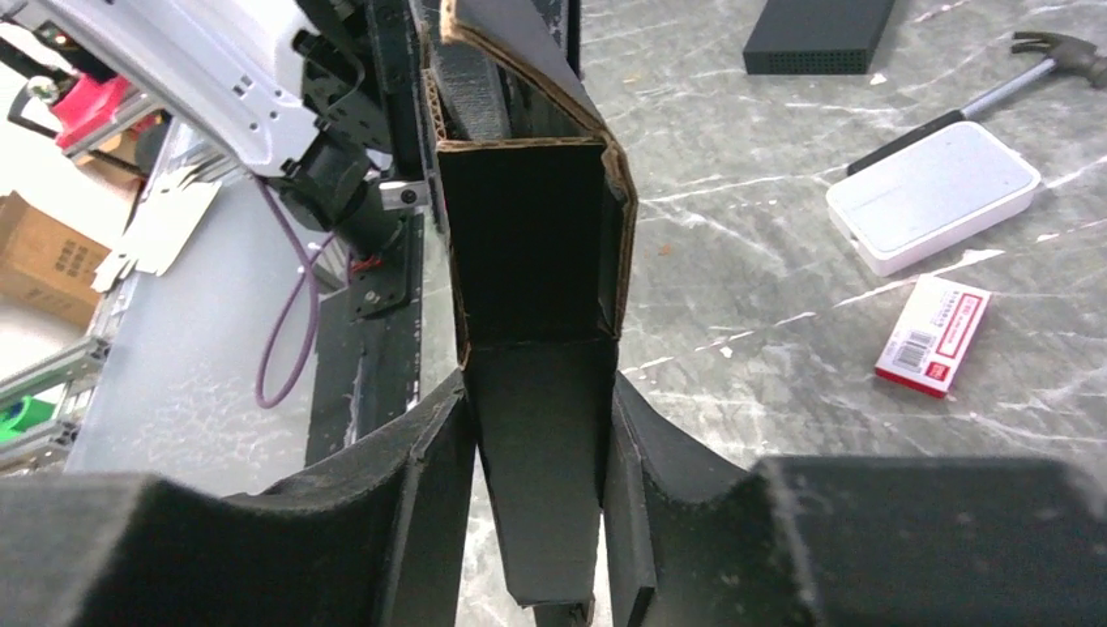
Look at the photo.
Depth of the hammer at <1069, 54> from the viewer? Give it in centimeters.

around 37.5 cm

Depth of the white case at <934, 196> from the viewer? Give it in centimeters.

around 35.9 cm

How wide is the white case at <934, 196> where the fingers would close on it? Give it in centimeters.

around 7.4 cm

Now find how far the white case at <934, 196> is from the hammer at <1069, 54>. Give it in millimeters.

around 143 mm

